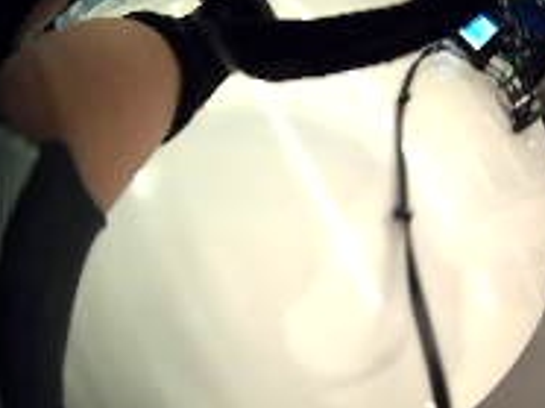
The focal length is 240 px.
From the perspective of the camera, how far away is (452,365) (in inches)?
4.57

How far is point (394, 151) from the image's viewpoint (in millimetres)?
178

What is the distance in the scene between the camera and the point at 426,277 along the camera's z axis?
0.144 m

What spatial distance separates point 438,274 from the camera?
0.144 meters

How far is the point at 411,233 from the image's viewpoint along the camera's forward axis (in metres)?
0.154

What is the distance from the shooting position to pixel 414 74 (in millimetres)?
218

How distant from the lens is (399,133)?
182mm

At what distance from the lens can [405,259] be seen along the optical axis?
14.5cm
